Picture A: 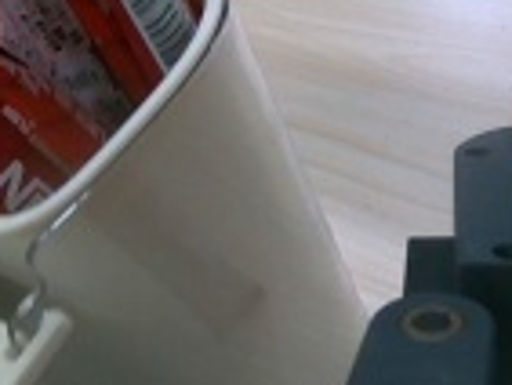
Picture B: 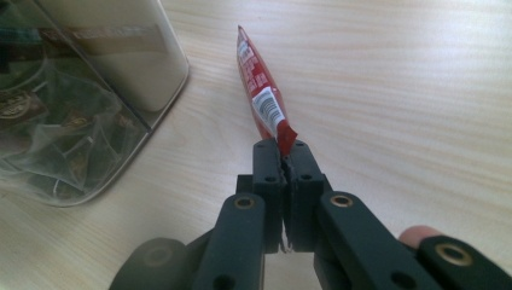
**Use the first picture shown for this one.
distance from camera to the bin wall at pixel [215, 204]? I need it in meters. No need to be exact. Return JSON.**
{"answer_m": 0.16}

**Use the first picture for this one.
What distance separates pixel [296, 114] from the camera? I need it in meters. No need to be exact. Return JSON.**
{"answer_m": 0.34}

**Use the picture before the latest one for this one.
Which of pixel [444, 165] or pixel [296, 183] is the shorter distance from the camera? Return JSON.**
{"answer": "pixel [296, 183]"}

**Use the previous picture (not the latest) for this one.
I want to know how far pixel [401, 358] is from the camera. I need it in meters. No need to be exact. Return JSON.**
{"answer_m": 0.07}

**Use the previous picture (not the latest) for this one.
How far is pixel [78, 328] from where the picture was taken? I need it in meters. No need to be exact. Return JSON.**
{"answer_m": 0.15}

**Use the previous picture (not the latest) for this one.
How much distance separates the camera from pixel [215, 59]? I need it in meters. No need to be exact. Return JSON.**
{"answer_m": 0.15}

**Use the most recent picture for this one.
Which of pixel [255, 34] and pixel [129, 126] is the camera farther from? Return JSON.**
{"answer": "pixel [255, 34]"}

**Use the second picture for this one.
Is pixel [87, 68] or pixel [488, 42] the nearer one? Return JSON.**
{"answer": "pixel [87, 68]"}

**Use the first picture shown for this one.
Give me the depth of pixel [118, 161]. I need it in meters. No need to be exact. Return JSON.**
{"answer_m": 0.14}

